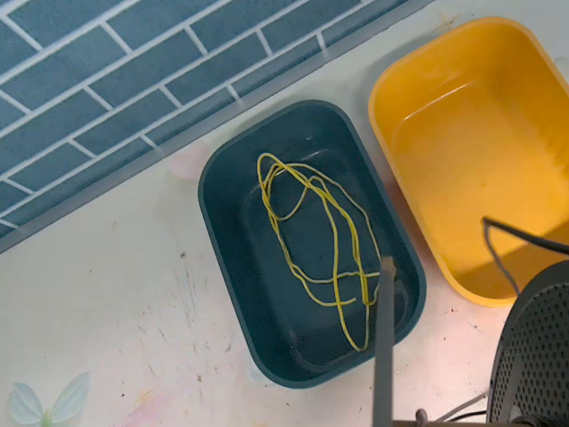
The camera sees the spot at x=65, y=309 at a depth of 535mm.
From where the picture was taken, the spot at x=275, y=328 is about 402mm away.
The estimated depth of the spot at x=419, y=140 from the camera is 428mm.
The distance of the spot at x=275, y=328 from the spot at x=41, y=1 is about 333mm.
